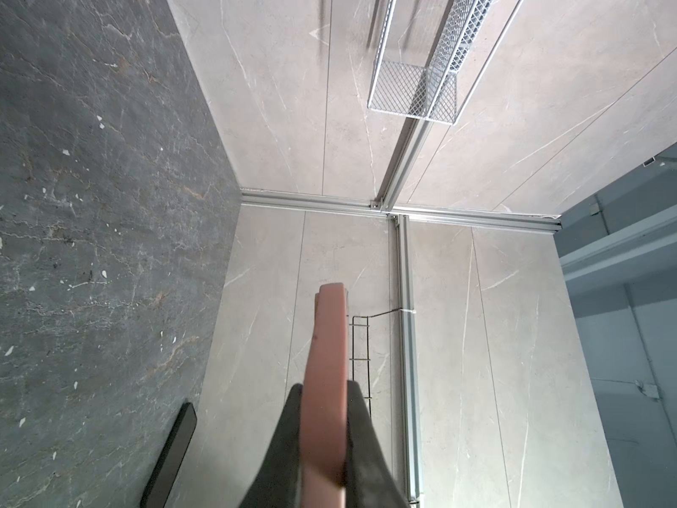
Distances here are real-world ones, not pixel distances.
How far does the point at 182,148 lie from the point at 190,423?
1.565ft

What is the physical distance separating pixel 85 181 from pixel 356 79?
0.43m

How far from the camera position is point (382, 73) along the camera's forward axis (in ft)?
1.41

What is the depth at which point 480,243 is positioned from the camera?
34.32 inches

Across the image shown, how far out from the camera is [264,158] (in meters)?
0.69

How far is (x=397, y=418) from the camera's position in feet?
2.26

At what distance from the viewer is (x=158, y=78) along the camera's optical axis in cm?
35.8

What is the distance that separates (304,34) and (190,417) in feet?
2.18

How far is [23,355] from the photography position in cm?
22.2

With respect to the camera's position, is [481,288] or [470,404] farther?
[481,288]

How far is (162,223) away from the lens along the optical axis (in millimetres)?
401

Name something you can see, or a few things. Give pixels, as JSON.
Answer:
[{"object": "pink case", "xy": [327, 335]}]

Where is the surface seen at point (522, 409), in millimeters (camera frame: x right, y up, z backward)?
(442, -350, -725)

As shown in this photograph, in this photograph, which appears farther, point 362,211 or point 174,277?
point 362,211

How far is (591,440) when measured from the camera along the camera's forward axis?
0.72 m

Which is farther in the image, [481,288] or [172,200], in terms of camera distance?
[481,288]

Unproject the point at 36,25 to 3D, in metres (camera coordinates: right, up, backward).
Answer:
(-0.236, 0.166, -0.202)

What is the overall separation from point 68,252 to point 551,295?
103.8 cm
